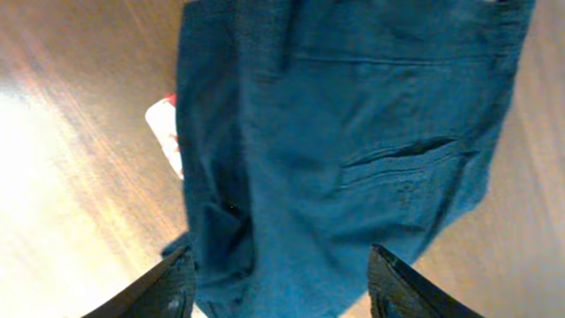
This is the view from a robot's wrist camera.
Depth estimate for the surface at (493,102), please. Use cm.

It's roughly 36.4 cm from the lens.

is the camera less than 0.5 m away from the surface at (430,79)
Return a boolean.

True

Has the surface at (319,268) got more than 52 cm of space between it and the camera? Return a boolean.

False

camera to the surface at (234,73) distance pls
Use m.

Its depth is about 0.260 m.

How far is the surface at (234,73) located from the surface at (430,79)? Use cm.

Somewhere around 22.1 cm.

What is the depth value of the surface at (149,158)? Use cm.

28.3 cm, roughly.

